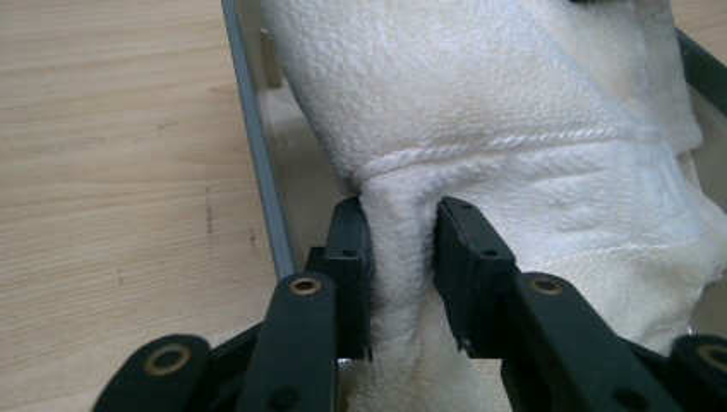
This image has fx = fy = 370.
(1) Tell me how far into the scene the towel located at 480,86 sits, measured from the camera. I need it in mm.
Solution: 110 millimetres
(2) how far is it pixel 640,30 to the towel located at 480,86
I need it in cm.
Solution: 11.9 centimetres
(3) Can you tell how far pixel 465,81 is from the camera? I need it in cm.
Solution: 10.8 centimetres
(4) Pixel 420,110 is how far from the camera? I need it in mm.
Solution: 99 millimetres
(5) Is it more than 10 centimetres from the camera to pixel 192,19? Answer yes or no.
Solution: yes
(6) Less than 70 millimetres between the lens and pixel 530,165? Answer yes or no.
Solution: no
